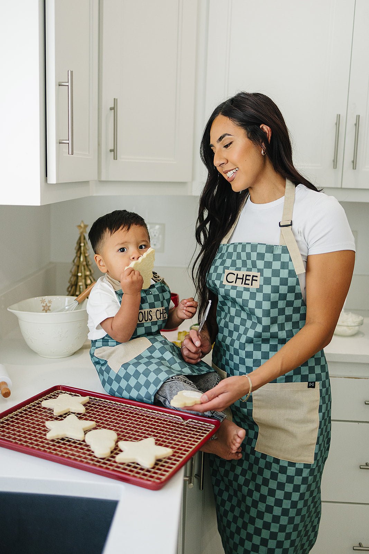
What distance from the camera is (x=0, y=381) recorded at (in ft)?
3.72

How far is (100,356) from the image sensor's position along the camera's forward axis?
1155 mm

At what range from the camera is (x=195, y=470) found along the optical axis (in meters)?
1.27

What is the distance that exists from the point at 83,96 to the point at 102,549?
109 centimetres

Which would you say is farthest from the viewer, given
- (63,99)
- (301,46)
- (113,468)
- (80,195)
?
(301,46)

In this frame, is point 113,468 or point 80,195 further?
point 80,195

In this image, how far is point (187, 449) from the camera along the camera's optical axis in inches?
33.4

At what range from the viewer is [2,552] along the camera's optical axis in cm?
89

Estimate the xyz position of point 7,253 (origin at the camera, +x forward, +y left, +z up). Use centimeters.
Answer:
(166, 60, 8)

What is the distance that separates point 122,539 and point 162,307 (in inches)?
26.3

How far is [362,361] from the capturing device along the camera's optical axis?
66.7 inches

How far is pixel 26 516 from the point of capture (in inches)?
33.6

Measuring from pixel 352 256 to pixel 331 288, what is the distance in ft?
0.29

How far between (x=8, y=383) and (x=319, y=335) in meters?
0.72

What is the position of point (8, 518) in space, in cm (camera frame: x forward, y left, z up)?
(86, 31, -42)

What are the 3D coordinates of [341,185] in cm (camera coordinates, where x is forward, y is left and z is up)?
(179, -57, 33)

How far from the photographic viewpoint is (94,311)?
1.17 metres

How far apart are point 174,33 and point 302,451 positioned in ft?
4.46

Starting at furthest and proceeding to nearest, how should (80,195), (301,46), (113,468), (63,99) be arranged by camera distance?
(301,46)
(80,195)
(63,99)
(113,468)

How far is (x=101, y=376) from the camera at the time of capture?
1.16 meters

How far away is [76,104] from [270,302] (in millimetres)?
708

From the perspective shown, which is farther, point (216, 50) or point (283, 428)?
point (216, 50)

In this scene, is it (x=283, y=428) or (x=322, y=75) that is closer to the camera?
(x=283, y=428)
